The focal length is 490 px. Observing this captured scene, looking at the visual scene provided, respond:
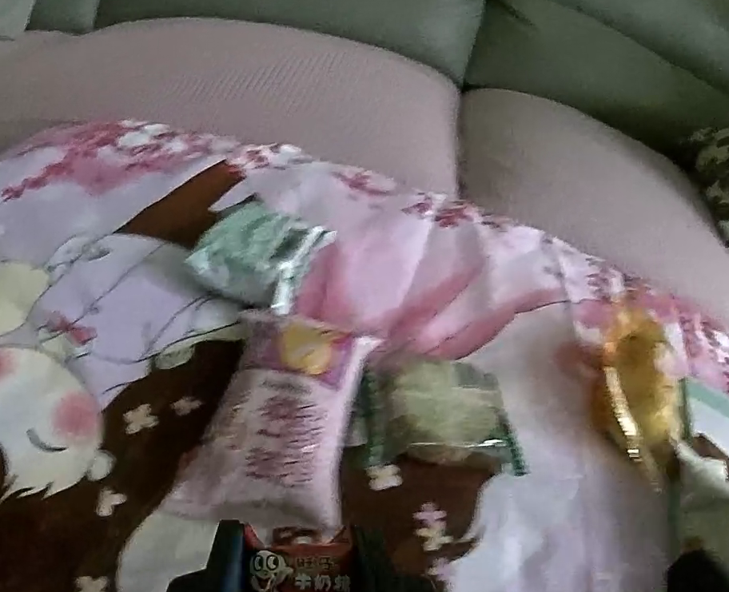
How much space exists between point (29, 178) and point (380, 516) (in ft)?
1.104

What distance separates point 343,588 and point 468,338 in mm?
195

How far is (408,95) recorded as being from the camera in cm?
65.0

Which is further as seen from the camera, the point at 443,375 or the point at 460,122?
the point at 460,122

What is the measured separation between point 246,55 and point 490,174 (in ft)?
1.238

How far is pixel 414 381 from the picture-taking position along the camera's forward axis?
0.215m

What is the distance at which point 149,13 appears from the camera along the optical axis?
2.766ft

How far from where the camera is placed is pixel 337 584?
0.313 feet

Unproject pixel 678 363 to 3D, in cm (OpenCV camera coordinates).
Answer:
(23.8, 3.5, 31.4)

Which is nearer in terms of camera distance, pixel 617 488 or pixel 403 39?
pixel 617 488

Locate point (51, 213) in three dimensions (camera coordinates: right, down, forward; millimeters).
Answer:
(-198, -65, 272)

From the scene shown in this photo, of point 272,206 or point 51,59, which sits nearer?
point 272,206

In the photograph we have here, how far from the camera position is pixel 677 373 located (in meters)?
0.305

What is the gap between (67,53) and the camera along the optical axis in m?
0.599

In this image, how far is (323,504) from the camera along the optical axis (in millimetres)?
160

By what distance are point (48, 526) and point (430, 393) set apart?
0.170 metres

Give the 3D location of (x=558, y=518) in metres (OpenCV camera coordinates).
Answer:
(0.095, 0.098, 0.201)

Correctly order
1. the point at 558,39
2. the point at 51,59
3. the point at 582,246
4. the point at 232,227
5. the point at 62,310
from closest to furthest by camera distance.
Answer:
1. the point at 62,310
2. the point at 232,227
3. the point at 582,246
4. the point at 51,59
5. the point at 558,39

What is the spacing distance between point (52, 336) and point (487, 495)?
21.8 cm

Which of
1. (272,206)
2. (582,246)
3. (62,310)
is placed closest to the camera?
(62,310)

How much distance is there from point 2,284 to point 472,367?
0.254 meters

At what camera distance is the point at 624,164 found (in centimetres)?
61.4

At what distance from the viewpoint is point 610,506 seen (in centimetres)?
21.2
